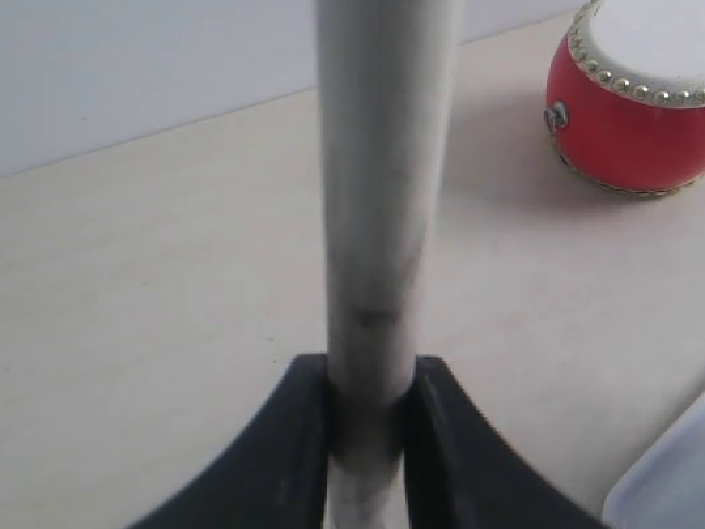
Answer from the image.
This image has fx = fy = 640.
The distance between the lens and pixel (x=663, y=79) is 39.3 cm.
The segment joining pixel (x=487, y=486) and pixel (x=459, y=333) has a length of 36.0 cm.
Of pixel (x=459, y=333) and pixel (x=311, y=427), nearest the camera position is pixel (x=311, y=427).
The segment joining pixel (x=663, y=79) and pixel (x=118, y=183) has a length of 41.9 cm.
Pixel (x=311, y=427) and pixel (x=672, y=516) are 34.1 cm apart.
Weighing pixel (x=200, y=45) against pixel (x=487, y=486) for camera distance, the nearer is pixel (x=487, y=486).
